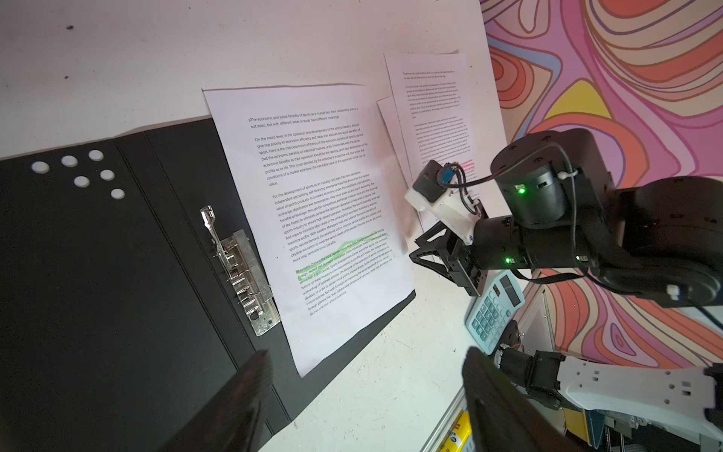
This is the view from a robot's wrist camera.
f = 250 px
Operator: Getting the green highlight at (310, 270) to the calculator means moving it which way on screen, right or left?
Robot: right
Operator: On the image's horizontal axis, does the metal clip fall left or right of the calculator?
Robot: left
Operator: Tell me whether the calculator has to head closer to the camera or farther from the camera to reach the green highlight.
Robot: closer
